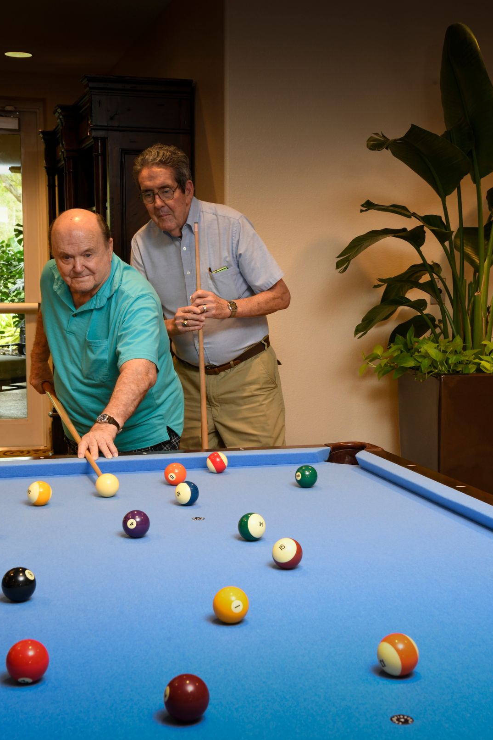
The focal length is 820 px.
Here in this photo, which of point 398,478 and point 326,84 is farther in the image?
point 326,84

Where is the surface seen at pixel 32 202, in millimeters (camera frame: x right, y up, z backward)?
(-1537, 1203, -5915)

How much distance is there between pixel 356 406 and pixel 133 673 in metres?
2.86

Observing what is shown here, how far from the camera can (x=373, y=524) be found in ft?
4.90

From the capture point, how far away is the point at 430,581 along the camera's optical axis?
119 centimetres

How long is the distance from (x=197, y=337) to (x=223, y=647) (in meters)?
2.10

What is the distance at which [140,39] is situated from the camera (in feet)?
15.7

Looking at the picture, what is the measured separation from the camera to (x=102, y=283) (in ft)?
7.59

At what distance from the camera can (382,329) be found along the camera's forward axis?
3.69 m

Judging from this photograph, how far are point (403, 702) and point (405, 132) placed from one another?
311cm

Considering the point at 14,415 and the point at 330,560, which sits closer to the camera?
the point at 330,560

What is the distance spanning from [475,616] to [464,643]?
0.30 feet

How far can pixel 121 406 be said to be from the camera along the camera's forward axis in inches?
80.5

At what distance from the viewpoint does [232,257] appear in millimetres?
2948

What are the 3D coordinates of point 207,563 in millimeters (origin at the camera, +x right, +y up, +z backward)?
(-60, -301, -1272)

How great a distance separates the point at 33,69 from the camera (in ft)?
18.8

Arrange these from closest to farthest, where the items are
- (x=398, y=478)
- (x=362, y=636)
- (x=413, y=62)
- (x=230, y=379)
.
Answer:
(x=362, y=636), (x=398, y=478), (x=230, y=379), (x=413, y=62)

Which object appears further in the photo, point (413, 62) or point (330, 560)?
point (413, 62)

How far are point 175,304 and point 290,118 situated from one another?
103 cm

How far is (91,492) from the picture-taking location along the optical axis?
1736 millimetres

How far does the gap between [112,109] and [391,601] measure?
2997mm

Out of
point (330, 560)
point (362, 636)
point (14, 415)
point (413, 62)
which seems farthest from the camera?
point (14, 415)

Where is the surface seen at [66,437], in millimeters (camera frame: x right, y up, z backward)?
(-576, -217, -2621)
